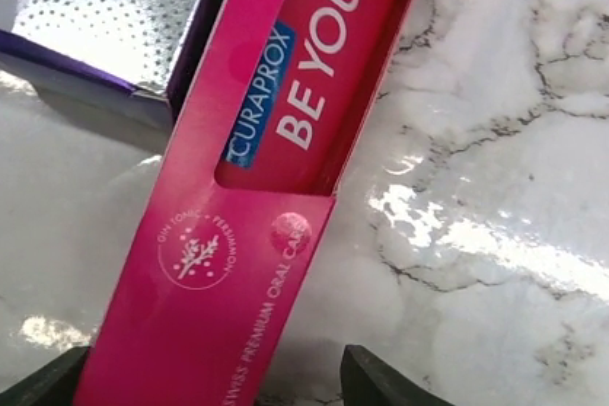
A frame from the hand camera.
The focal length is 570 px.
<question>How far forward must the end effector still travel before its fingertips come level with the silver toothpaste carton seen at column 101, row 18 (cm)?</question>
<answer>Estimated 2.7 centimeters.</answer>
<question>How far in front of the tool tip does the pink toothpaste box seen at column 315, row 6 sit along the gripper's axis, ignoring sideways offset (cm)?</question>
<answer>3.9 centimeters ahead.</answer>
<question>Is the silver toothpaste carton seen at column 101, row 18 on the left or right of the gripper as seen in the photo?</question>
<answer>For the silver toothpaste carton seen at column 101, row 18, it's left.</answer>
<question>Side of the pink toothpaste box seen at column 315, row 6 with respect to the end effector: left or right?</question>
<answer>Right, as far as I can tell.</answer>
